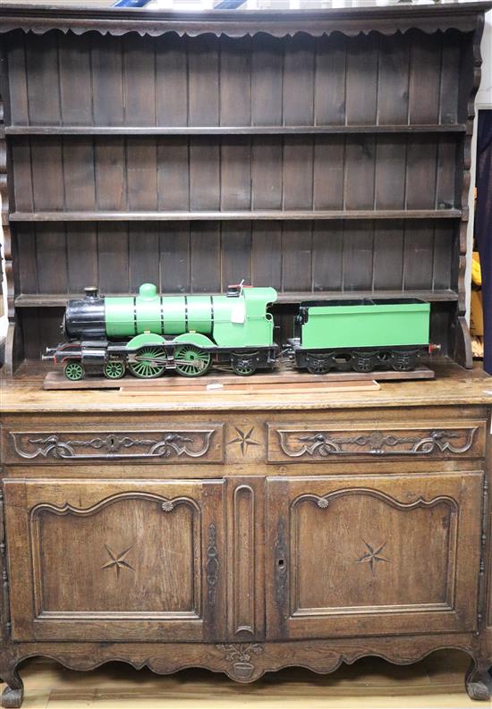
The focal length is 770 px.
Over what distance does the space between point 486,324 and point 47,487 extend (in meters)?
1.84

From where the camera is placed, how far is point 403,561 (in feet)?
8.12

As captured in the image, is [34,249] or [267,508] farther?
[34,249]

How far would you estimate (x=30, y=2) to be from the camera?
112 inches

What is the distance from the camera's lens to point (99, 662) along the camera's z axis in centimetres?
250

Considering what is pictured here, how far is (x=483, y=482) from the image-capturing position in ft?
8.04

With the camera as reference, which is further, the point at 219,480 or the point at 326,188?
the point at 326,188

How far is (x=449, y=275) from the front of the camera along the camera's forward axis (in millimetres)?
2980

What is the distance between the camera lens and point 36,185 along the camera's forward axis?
9.34 feet

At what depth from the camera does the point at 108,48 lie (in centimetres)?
277

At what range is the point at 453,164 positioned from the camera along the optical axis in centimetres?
289

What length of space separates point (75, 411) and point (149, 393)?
0.24 meters

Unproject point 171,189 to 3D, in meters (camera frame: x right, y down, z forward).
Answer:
(-0.28, -0.62, 2.89)

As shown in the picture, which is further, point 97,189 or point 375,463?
point 97,189

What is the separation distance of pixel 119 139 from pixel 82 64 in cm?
29

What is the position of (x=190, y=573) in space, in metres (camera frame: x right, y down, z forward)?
(-0.18, 0.70, 2.45)

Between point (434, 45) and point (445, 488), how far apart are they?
1596 millimetres

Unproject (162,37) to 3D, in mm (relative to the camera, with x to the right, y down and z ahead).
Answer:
(-300, -1136, 2760)

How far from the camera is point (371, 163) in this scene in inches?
114

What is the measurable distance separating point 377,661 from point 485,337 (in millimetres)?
1338

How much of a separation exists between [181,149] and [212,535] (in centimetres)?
141
